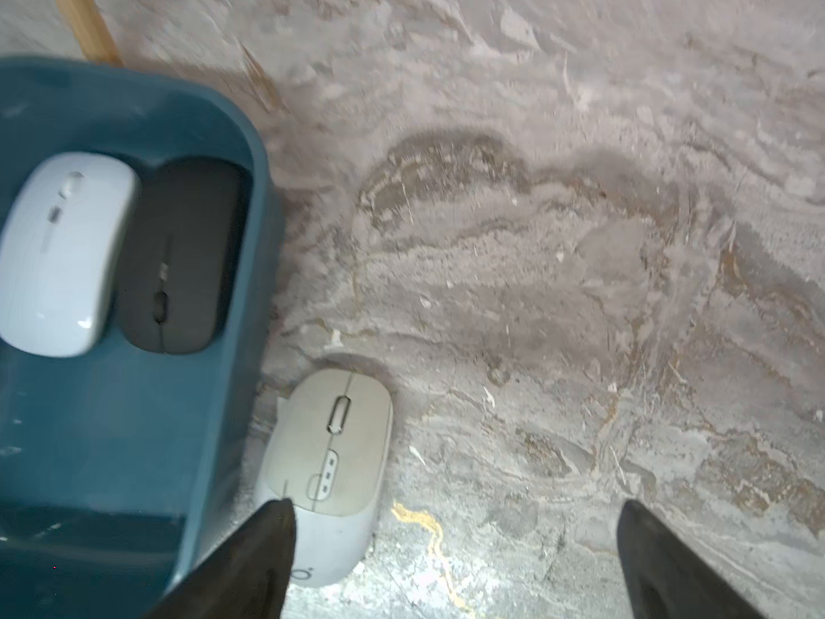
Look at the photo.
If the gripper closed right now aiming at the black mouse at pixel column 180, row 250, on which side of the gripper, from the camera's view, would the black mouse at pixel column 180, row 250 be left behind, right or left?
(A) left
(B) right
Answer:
(A) left
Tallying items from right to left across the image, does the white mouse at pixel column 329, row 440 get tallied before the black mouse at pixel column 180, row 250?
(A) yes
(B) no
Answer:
(A) yes
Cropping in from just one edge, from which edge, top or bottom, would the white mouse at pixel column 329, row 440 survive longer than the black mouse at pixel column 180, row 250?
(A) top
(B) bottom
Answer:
(A) top
